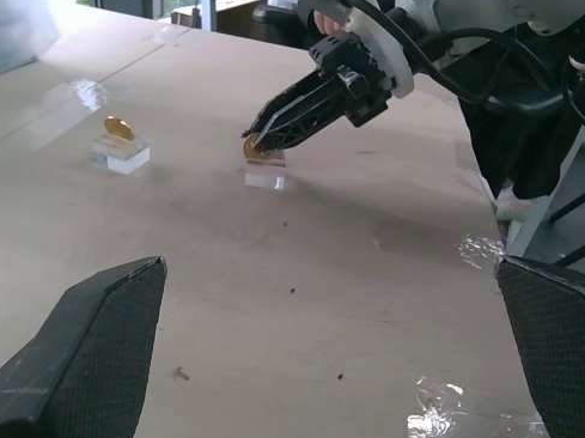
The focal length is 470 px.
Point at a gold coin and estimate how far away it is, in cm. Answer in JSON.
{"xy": [116, 127], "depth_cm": 35.2}
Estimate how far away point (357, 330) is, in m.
0.247
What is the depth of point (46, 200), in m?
0.304
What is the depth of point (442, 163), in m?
0.433
